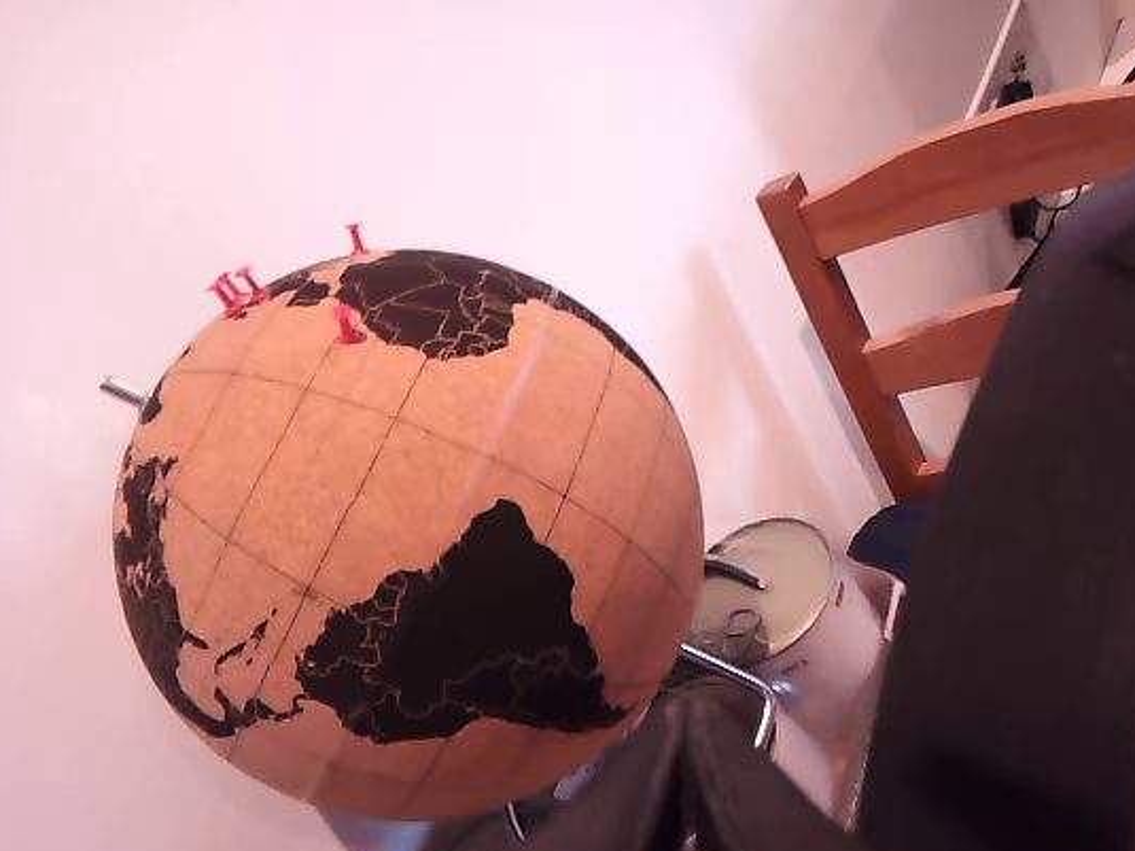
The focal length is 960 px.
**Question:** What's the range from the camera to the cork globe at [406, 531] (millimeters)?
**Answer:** Maybe 308 mm.

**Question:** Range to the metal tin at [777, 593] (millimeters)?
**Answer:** Roughly 518 mm.

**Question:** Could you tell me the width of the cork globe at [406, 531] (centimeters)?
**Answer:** Best guess: 21.7 cm.

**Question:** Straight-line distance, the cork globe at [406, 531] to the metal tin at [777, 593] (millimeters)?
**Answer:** About 260 mm, straight-line.

